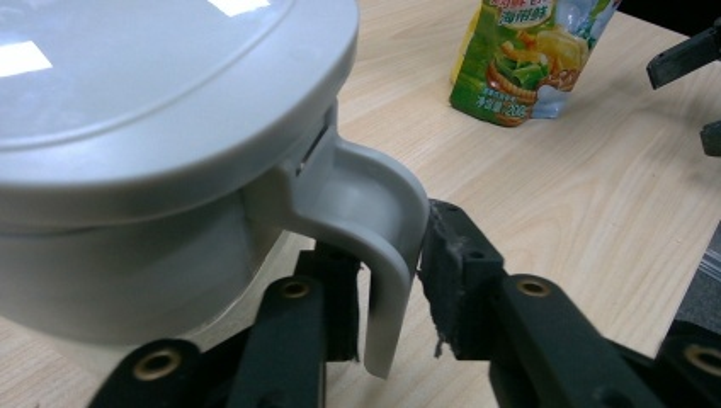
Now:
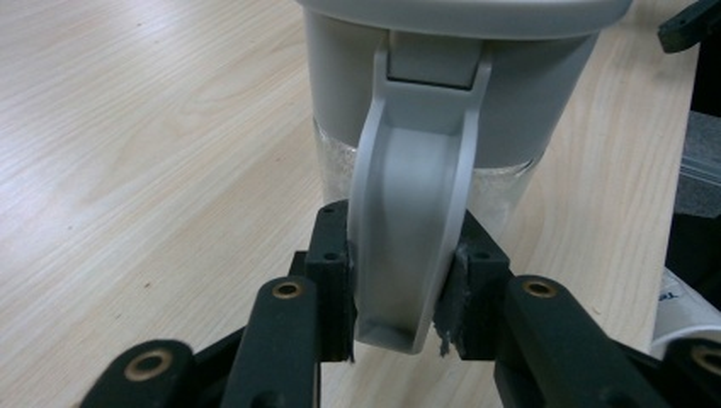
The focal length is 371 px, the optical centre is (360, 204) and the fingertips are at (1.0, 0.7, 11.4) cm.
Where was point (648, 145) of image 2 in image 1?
[663, 249]
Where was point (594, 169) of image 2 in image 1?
[596, 258]
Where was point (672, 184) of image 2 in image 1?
[677, 297]
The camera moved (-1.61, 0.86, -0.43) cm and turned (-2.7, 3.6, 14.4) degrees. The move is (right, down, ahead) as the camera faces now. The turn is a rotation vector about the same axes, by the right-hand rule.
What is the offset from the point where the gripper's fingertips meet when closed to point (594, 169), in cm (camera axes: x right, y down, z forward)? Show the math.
In image 1: (596, 258)
Lens distortion: small
Without the rotation = (596, 258) rotated by (2.7, -3.6, -14.4) degrees = (568, 184)
Shift in x = 568 - 594 = -26 px
Pixels from centre = 568 - 360 = 208 px
Depth = (focal length * move right - pixels from centre * move ahead) / shift = (371 * (-1.61) - 208 * (-0.43)) / (-26) = (-597.31 - (-89.44)) / (-26) = -507.87 / (-26) = 19.5 cm
Right of the camera = (x - centre x) * depth / focal length = (594 - 360) * 19.5 / 371 = 12.3 cm
Down from the camera = (y - centre y) * depth / focal length = (169 - 204) * 19.5 / 371 = -1.8 cm
Offset = (right, down, depth) - fingertips = (12.3, -1.8, 19.5) - (1.0, 0.7, 11.4) = (11.3, -2.5, 8.1) cm
Is that point where the fingertips would close? no
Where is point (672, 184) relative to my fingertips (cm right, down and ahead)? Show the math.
In image 1: (677, 297)
Lens distortion: small
Without the rotation = (677, 297) rotated by (2.7, -3.6, -14.4) degrees = (647, 201)
Shift in x = 647 - 672 = -25 px
Pixels from centre = 647 - 360 = 287 px
Depth = (focal length * move right - pixels from centre * move ahead) / shift = (371 * (-1.61) - 287 * (-0.43)) / (-25) = (-597.31 - (-123.41)) / (-25) = -473.9 / (-25) = 19.0 cm
Right of the camera ~ 16.2 cm
Down from the camera ~ -1.0 cm
Offset = (right, down, depth) - fingertips = (16.2, -1.0, 19.0) - (1.0, 0.7, 11.4) = (15.2, -1.7, 7.6) cm
Is that point where the fingertips would close? no
